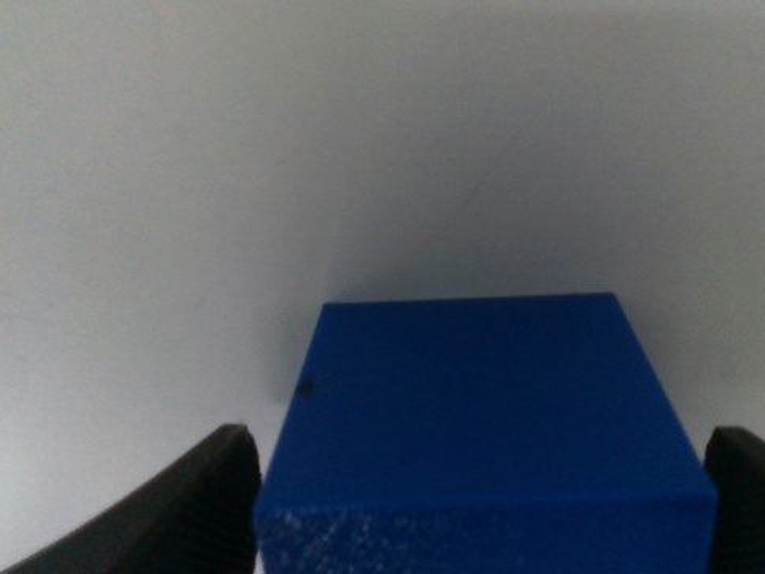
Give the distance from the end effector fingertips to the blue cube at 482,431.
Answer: 3.6 centimetres
